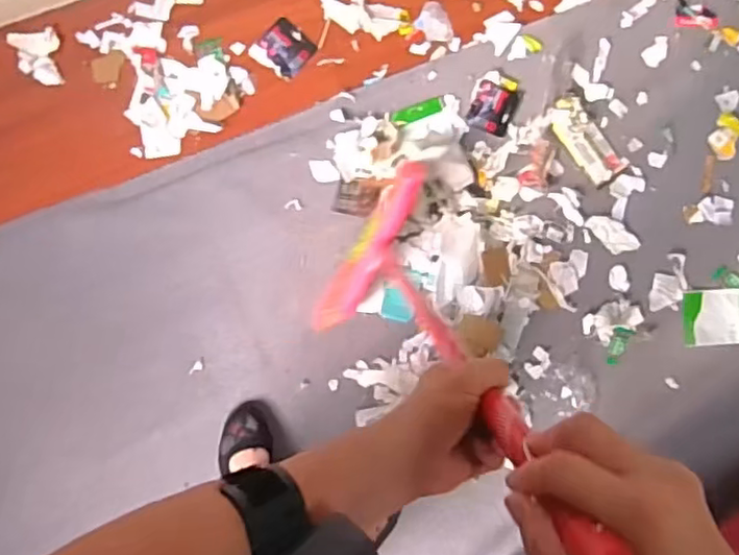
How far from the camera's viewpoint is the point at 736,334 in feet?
4.76

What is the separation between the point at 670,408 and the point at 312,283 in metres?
0.84

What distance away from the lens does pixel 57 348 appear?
127.2 cm

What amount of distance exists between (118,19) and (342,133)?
0.50m

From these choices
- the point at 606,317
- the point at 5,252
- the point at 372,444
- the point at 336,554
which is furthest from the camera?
the point at 606,317

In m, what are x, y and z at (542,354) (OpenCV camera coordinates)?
(0.371, 0.163, 1.405)

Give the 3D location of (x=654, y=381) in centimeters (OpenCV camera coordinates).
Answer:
(63.0, 22.9, 144.8)

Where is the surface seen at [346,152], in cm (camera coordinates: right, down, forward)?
(-4.5, -25.4, 135.1)

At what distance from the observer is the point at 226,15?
4.489 feet

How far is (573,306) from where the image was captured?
141.7 centimetres

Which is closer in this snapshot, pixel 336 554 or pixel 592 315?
pixel 336 554

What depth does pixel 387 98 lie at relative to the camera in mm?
1393

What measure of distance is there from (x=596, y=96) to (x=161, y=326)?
105.9cm

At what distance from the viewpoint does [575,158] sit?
144.1 centimetres

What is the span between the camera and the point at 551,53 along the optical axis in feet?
4.75

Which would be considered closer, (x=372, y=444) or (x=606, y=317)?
(x=372, y=444)

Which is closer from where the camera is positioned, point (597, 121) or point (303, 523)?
point (303, 523)

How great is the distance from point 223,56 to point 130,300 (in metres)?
0.53

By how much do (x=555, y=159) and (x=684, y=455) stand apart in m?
0.72

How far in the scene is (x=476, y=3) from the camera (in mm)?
1439

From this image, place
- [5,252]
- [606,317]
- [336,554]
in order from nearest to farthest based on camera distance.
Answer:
[336,554]
[5,252]
[606,317]

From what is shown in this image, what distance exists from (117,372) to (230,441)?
259 millimetres

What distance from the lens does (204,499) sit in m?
0.36
